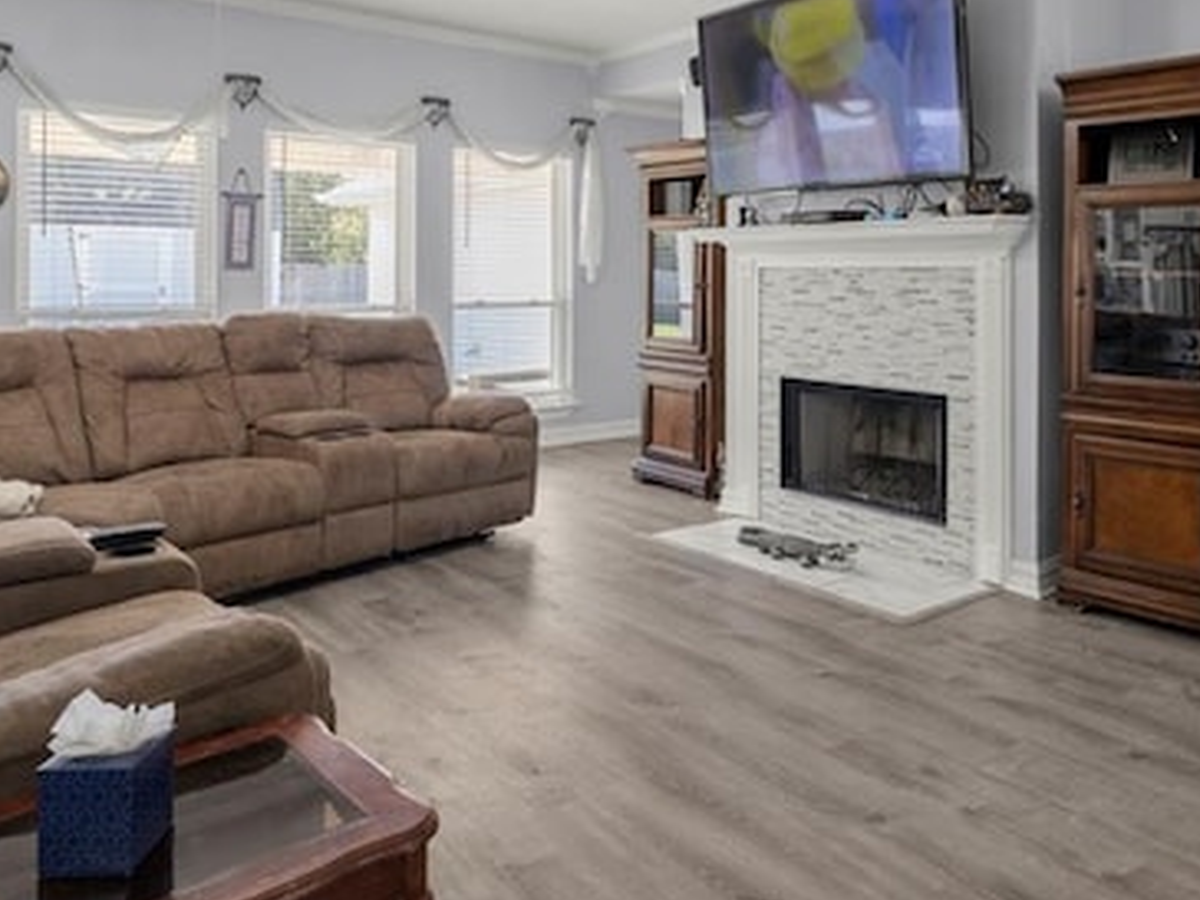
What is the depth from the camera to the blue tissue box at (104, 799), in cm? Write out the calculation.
Opposite edges: (104, 755), (104, 880)
Physical size across the view ≈ 16.1 cm
Size in pixels = 880 − 755 = 125 px
Focal length ≈ 1070 px
Depth = focal length × physical size ÷ size in pixels = 1070 × 16.1 ÷ 125 = 137.8 cm
